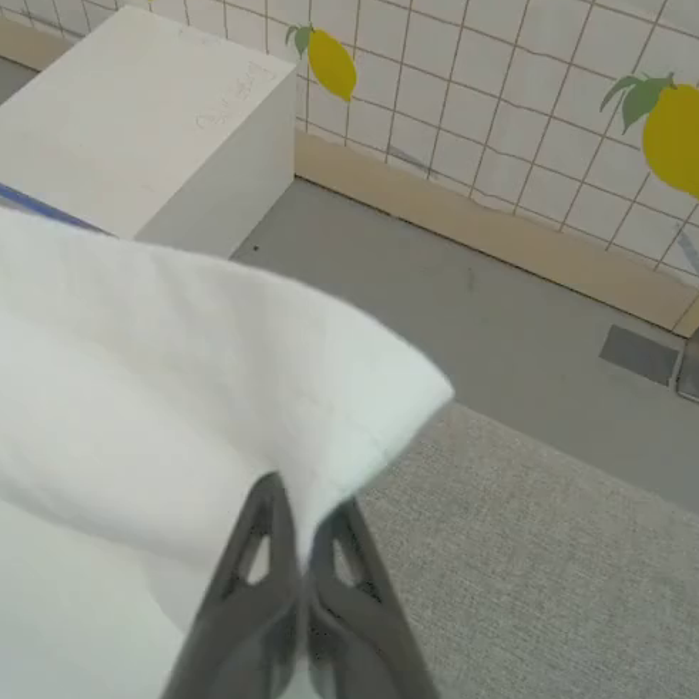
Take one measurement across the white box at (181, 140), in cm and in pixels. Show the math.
Real size ≈ 30.0 cm
Edge pixels: (27, 83), (290, 181)
Size in the image = √((290 − 27)² + (181 − 83)²) = 281 px
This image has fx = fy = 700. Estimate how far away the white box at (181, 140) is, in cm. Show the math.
Distance = focal length × real size ÷ size in the image = 700 × 30.0 ÷ 281 = 74.7 cm
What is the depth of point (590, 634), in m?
0.214
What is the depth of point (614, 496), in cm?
25.6
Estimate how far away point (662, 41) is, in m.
0.534
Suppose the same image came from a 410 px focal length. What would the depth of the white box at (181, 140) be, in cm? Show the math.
Distance = focal length × real size ÷ size in the image = 410 × 30.0 ÷ 281 = 43.8 cm
